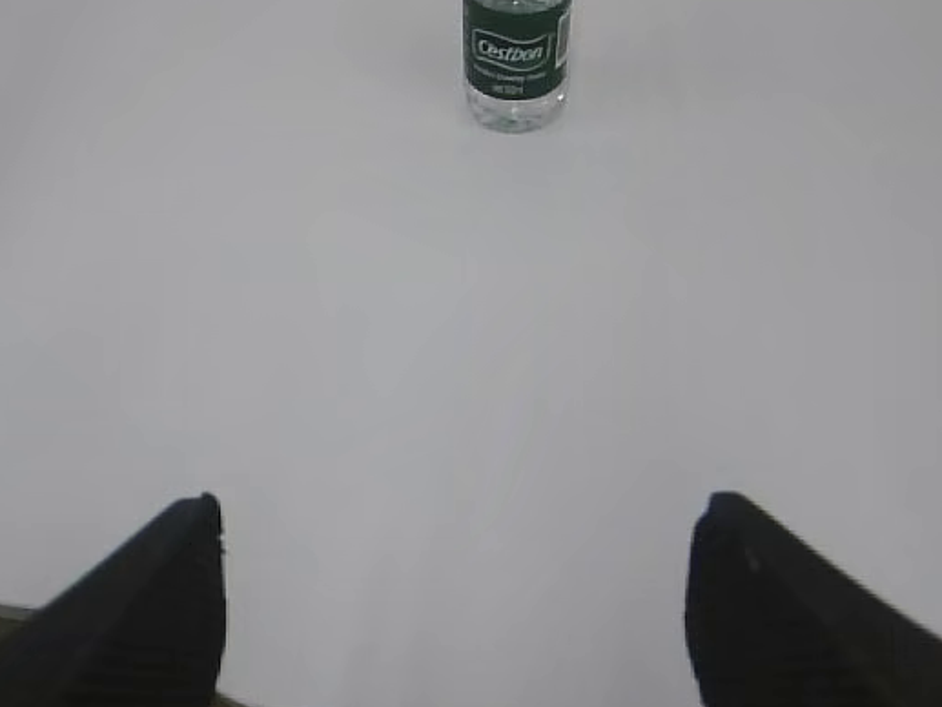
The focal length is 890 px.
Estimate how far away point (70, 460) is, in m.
0.387
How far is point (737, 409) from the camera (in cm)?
39.4
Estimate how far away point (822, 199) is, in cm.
47.1
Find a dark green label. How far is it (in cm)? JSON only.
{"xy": [516, 51], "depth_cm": 46.7}
